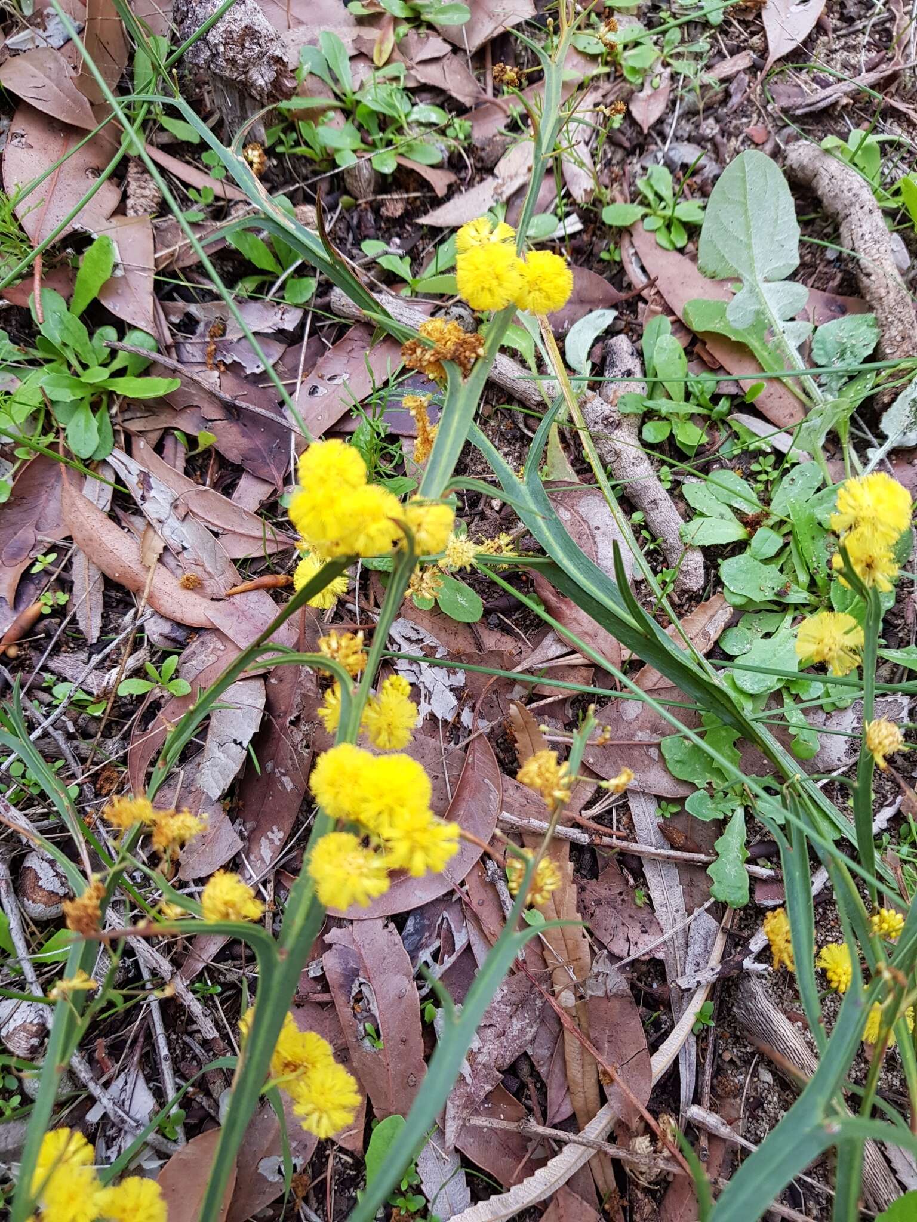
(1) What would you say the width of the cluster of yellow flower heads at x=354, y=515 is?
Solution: 2.5 cm
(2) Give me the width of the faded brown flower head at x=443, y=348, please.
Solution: 1.6 cm
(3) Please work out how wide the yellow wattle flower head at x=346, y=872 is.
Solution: 1.2 cm
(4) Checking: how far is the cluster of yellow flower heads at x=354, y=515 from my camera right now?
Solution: 14.0 cm
